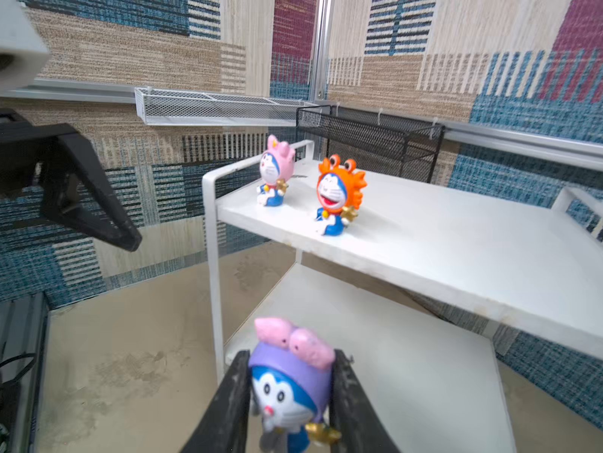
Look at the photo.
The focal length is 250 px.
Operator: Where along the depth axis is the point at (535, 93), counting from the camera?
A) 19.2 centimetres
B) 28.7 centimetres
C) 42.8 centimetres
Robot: C
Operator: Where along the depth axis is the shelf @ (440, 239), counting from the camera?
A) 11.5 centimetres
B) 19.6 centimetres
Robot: B
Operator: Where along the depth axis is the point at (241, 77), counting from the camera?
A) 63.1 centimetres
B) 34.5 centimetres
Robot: A
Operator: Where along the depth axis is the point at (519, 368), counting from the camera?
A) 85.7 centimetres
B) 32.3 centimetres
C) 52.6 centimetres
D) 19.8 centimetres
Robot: C
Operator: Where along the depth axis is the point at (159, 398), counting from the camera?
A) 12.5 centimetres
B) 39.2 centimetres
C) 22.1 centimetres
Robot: B
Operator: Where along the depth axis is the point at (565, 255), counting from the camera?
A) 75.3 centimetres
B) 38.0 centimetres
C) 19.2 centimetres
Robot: C
